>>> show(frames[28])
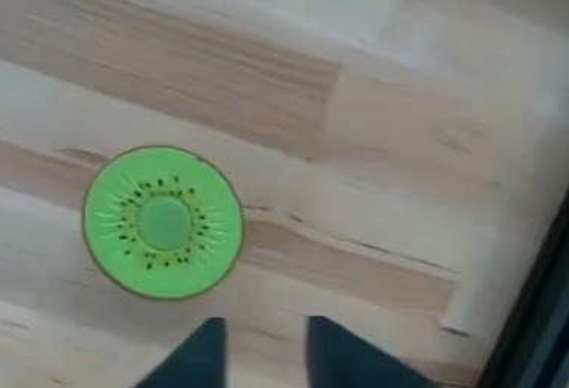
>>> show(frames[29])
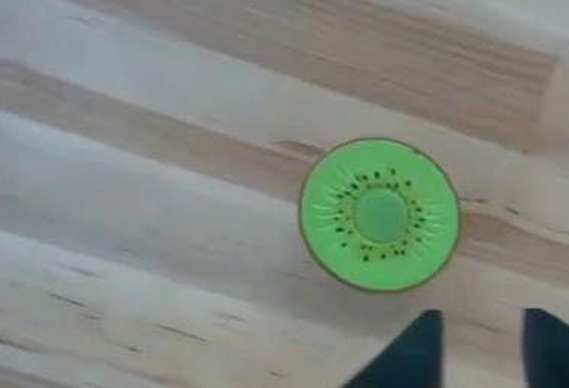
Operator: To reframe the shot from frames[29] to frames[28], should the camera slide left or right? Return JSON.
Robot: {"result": "right"}
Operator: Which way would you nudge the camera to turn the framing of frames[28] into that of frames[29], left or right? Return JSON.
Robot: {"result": "left"}
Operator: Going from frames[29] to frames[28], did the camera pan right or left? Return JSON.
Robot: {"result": "right"}
